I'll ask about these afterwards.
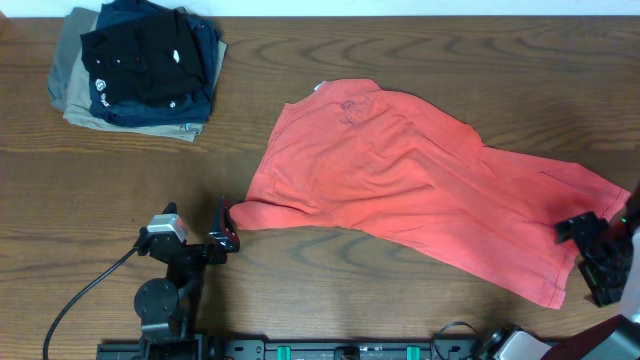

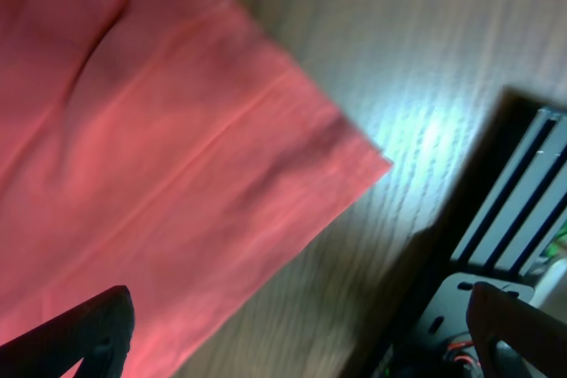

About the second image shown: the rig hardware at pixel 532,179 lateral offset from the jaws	right by 0.131 metres
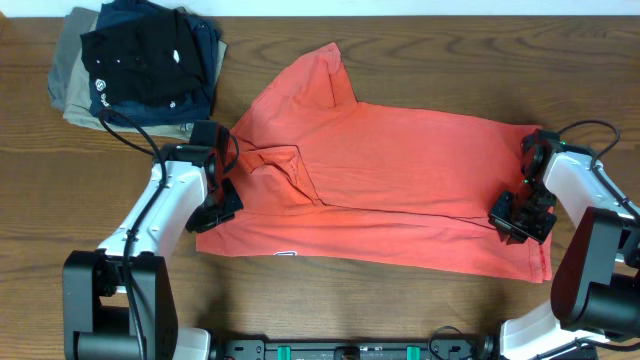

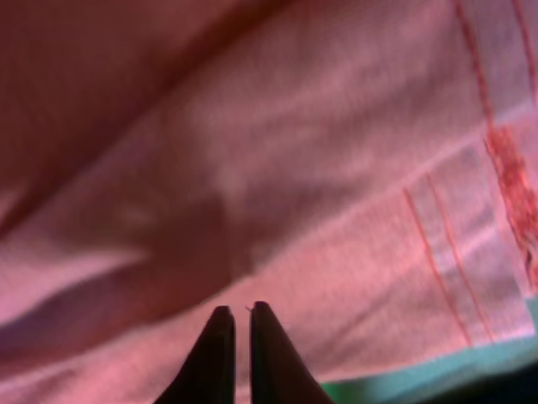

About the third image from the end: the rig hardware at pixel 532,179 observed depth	0.188 metres
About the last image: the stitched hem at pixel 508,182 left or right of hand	right
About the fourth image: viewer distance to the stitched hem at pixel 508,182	0.109 metres
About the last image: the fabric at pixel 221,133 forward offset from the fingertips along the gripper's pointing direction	0.010 metres
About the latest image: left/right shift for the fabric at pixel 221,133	left by 0.004 metres
